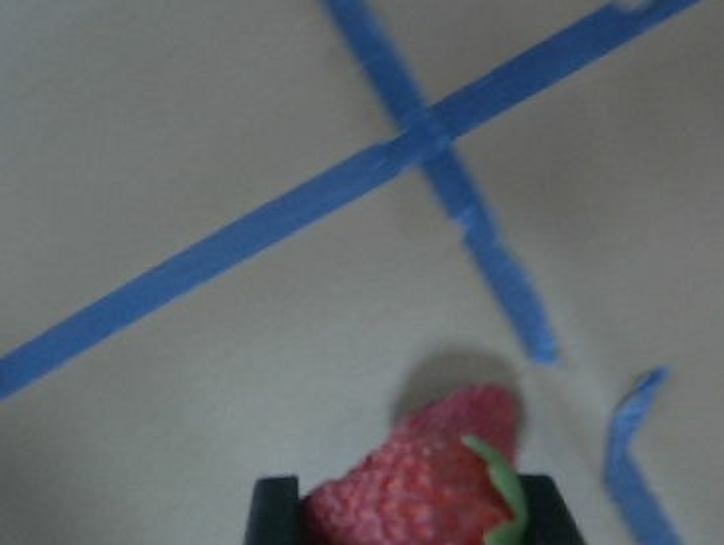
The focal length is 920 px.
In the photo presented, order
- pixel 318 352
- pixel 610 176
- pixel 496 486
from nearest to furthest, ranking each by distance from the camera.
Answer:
pixel 496 486
pixel 610 176
pixel 318 352

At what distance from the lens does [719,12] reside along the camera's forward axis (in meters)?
0.203

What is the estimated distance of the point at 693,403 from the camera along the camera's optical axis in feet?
0.731

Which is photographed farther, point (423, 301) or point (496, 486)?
point (423, 301)

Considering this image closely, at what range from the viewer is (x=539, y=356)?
22.6 cm

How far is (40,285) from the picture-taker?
244 mm

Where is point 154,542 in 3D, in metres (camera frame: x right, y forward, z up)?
(-0.056, 0.254, -0.073)

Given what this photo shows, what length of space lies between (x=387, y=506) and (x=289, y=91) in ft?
0.379

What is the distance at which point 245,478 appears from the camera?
0.806 ft

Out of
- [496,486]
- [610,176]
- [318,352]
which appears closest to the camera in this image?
[496,486]

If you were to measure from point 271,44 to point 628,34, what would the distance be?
8.4cm

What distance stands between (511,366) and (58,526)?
0.134 metres

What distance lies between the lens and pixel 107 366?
245 millimetres

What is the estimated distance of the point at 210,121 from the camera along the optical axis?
0.744 ft

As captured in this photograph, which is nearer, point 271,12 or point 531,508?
point 531,508

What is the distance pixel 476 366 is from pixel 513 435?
0.061ft

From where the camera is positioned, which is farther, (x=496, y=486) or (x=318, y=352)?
(x=318, y=352)

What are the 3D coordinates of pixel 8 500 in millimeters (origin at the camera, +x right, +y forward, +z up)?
(-99, 259, -64)

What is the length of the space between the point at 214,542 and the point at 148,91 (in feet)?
0.396

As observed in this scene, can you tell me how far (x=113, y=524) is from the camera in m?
0.255

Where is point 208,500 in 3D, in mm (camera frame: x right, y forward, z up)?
(-41, 249, -61)

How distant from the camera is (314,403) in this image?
0.780 ft

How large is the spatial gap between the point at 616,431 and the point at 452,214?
6.6cm
